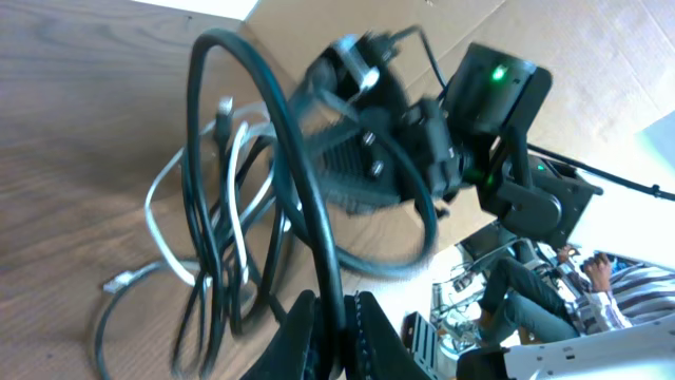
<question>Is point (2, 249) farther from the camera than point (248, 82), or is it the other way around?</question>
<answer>point (248, 82)</answer>
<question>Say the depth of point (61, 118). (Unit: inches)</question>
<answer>14</answer>
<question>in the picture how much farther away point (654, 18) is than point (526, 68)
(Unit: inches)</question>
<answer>17</answer>
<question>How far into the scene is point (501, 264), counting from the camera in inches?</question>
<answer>77</answer>
